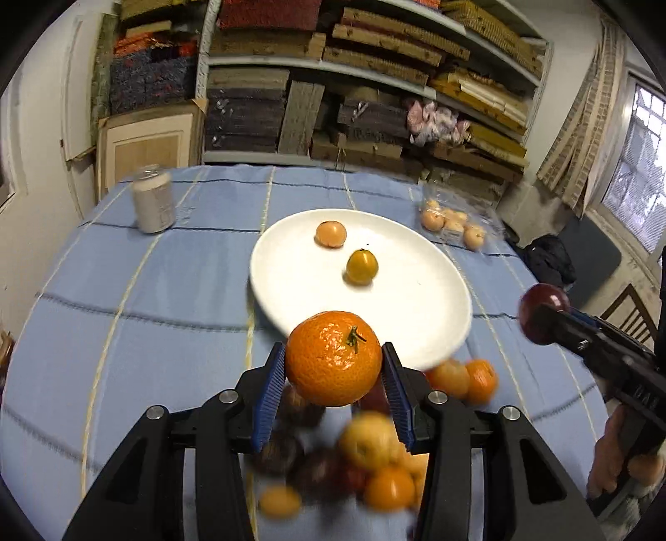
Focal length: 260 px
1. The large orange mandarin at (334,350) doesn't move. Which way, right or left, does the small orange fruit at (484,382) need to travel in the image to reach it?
Left
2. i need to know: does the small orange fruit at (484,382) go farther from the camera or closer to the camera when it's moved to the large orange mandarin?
Closer
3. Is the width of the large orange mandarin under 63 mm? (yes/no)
Yes
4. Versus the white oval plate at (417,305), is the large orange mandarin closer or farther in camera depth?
Closer
